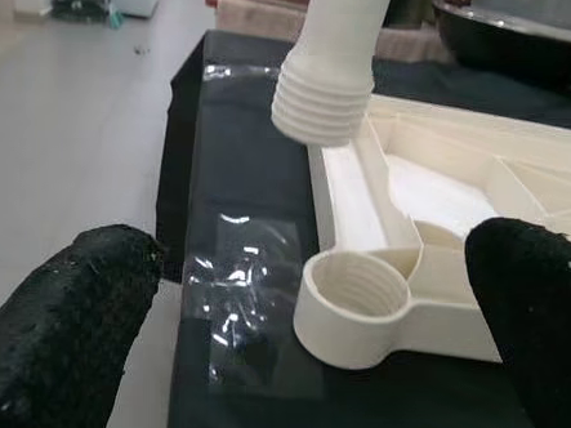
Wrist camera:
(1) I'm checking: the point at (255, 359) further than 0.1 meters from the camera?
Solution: yes
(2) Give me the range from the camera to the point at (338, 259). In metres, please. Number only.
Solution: 0.278
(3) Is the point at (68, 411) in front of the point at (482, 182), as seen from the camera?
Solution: yes
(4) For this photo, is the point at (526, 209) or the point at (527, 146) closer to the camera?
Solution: point at (526, 209)
